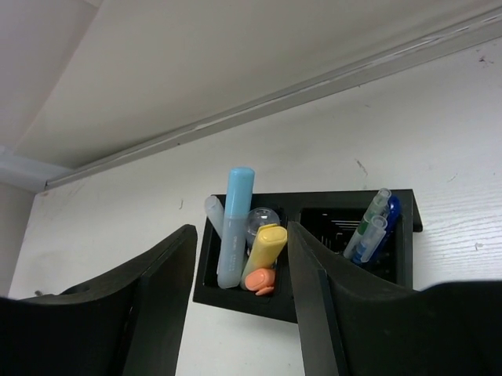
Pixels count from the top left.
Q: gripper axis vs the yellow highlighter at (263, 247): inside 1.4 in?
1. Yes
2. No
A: 2
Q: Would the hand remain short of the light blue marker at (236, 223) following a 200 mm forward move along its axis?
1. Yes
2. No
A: 2
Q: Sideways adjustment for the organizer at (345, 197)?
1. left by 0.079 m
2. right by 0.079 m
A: 2
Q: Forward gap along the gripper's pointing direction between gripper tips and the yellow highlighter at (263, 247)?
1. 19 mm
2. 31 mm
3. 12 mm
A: 2
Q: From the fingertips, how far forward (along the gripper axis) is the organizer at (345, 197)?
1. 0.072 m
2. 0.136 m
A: 1
